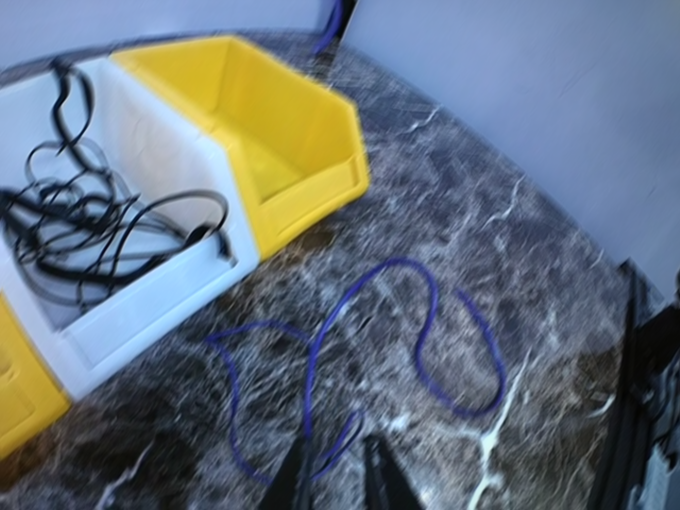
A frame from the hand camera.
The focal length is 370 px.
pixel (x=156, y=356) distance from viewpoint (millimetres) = 171
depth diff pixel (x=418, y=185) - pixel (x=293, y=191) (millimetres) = 139
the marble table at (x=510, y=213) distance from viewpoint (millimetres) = 396
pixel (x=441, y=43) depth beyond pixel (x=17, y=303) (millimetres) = 461
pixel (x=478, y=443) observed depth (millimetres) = 197
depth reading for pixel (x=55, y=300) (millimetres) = 163
